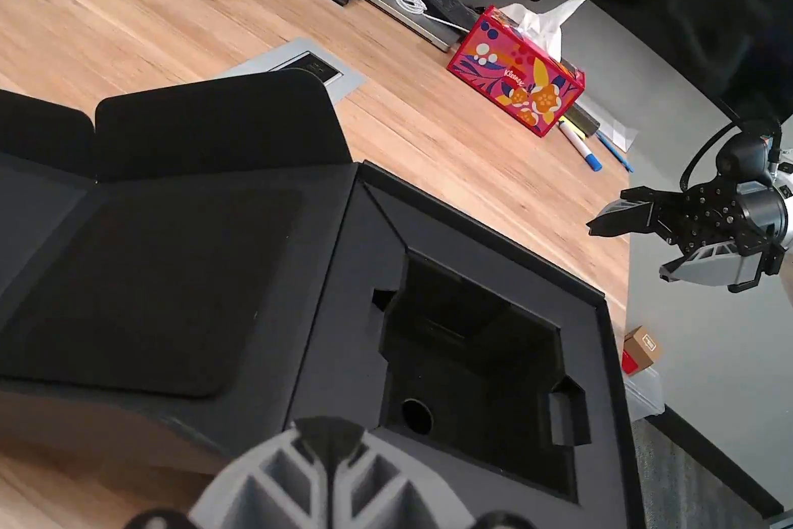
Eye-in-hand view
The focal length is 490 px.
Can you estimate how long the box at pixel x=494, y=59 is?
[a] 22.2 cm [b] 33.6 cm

[a]

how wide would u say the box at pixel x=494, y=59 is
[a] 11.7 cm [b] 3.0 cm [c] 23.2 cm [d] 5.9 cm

[a]

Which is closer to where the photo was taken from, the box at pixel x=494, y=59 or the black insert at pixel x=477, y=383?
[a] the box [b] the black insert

[b]

